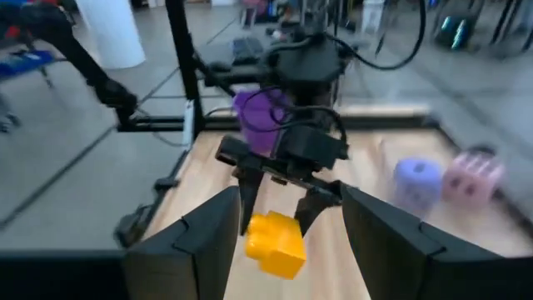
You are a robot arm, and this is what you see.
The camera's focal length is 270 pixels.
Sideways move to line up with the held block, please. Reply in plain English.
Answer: The lateral shift required before the jaws line up with the held block is 0.3 centimetres left.
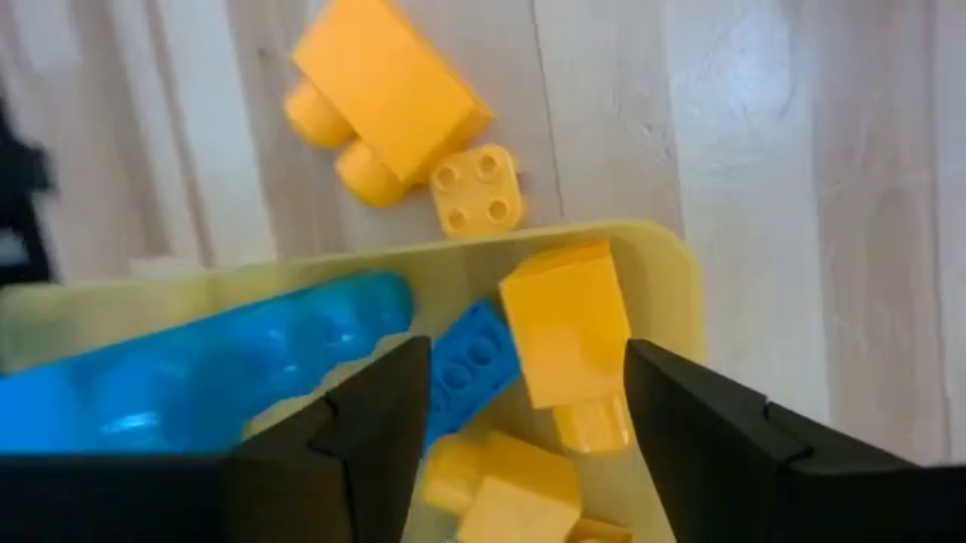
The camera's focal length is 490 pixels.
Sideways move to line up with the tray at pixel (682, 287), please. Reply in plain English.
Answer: The lateral shift required before the jaws line up with the tray at pixel (682, 287) is 6.5 centimetres right.
